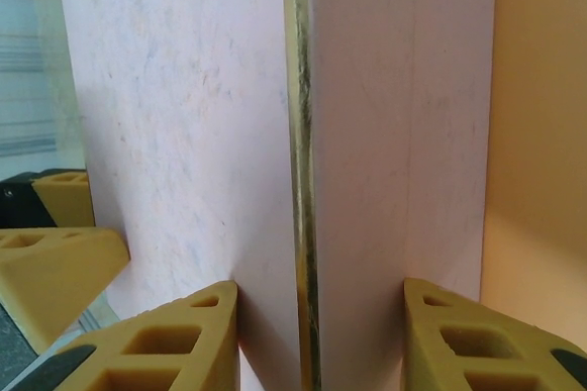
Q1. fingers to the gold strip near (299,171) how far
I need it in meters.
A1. Roughly 0.043 meters.

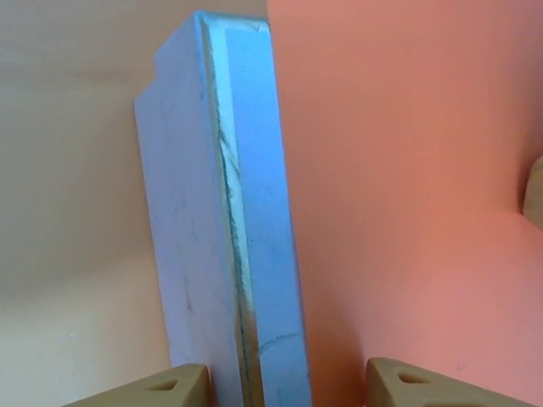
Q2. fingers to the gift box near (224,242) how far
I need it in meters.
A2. Roughly 0.040 meters.

